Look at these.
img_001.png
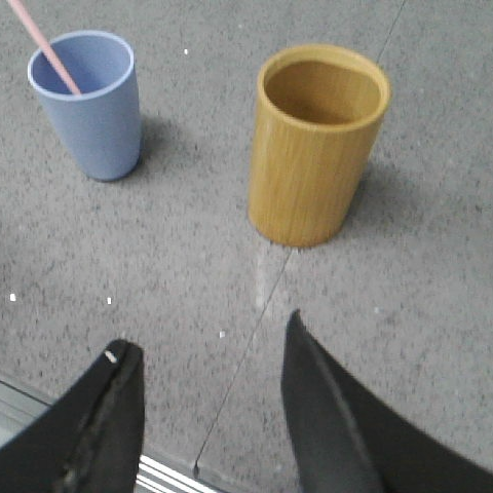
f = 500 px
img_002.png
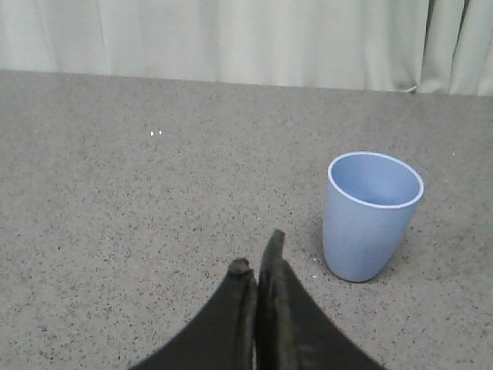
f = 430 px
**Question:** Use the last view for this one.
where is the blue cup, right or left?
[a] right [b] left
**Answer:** [a] right

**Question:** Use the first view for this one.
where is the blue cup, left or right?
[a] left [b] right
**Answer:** [a] left

